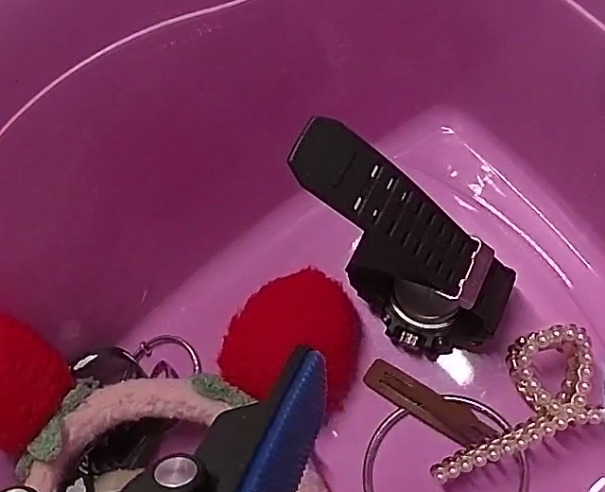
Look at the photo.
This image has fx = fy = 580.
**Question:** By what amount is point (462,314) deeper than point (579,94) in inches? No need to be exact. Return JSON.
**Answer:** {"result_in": 2}

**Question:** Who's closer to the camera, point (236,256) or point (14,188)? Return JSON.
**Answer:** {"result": "point (14,188)"}

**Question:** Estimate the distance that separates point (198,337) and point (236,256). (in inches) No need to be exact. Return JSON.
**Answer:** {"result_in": 2}

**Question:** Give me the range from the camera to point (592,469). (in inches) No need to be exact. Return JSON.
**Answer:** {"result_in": 9}

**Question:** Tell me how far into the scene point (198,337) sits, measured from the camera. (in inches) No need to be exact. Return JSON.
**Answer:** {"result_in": 12}

